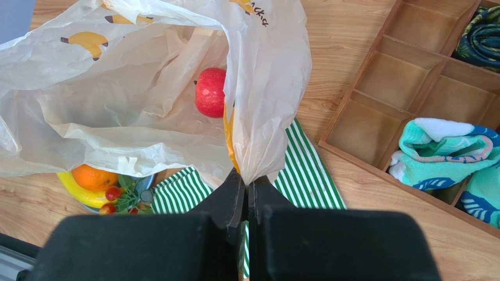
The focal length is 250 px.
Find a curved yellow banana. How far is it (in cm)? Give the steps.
Position in the image: (92, 198)
Opposite edges: (59, 178), (105, 203)
Span in the image = sqrt((105 - 59)^2 + (203 - 178)^2) = 52 px
Real span: about 9.7 cm
Distance from the camera = focal length * real span / span in the image = 250 * 9.7 / 52 = 46.6 cm
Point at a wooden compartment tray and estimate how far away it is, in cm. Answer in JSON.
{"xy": [414, 83], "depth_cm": 36.4}
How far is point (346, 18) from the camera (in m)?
0.401
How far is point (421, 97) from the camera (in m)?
0.333
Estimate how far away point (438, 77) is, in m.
0.322
